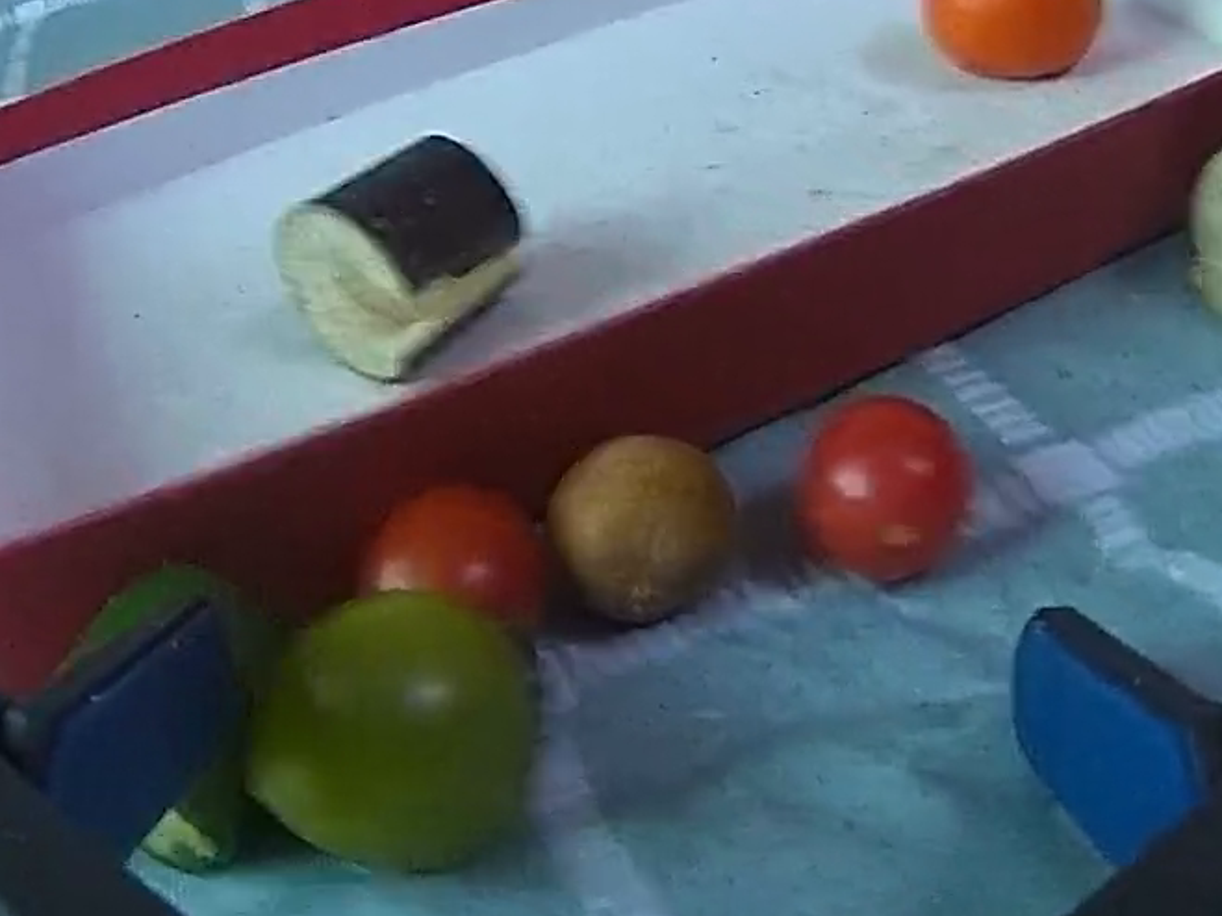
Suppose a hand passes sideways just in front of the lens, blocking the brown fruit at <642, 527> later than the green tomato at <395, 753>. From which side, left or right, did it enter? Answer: left
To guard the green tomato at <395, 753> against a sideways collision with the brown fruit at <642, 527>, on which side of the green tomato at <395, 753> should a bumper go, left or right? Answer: right
